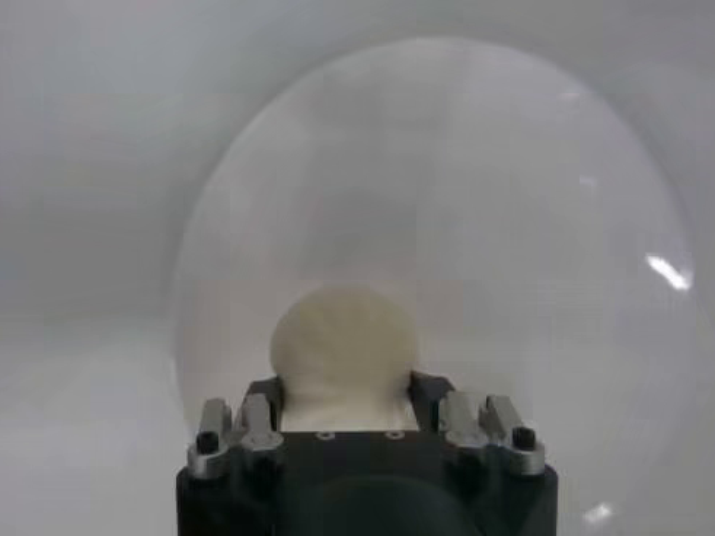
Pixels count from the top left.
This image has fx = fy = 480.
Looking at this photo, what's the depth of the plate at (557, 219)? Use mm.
Somewhere near 302 mm.

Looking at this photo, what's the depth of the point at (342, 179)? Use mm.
Somewhere near 270 mm.

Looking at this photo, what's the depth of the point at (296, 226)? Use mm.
Somewhere near 265 mm.

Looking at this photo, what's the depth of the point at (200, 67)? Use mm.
Somewhere near 254 mm.

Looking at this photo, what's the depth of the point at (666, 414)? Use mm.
Somewhere near 324 mm.

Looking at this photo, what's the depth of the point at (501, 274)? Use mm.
Somewhere near 297 mm.

